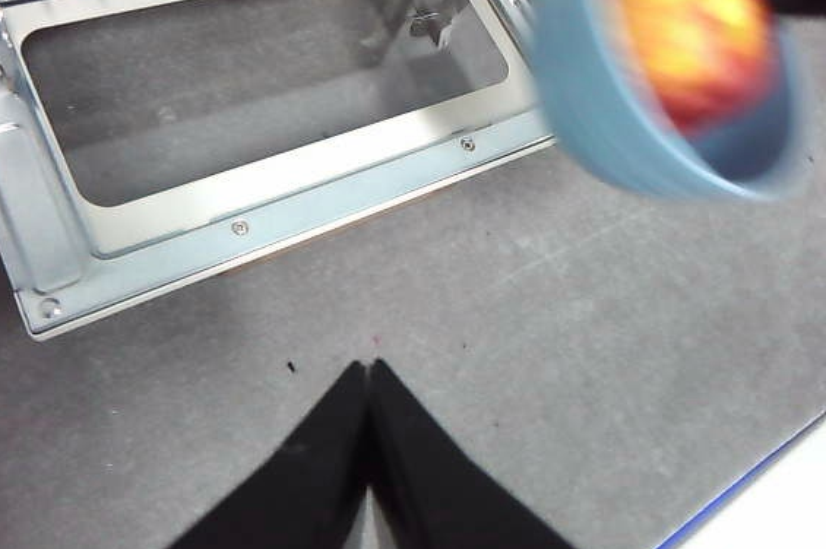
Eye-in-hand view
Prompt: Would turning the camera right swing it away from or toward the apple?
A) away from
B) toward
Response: B)

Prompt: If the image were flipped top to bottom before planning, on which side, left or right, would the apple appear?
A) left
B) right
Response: B)

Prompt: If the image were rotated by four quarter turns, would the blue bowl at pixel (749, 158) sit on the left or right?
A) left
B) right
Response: B)

